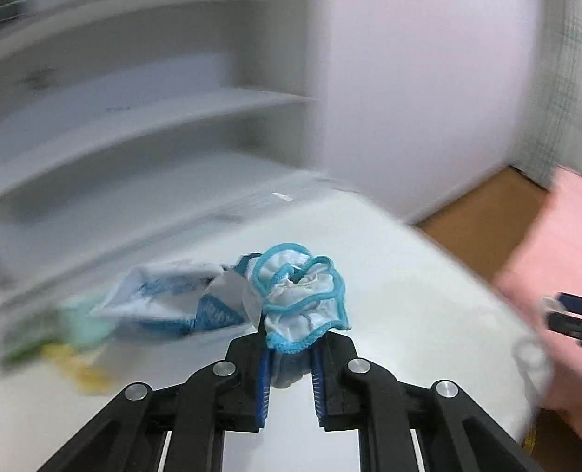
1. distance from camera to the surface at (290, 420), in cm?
18.0
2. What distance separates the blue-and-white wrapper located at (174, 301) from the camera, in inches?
7.7
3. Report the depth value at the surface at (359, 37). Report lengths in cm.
50.8
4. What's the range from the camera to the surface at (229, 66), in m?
0.396
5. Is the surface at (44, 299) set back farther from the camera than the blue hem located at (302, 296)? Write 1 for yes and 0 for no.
1
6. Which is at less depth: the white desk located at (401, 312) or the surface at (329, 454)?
surface at (329, 454)
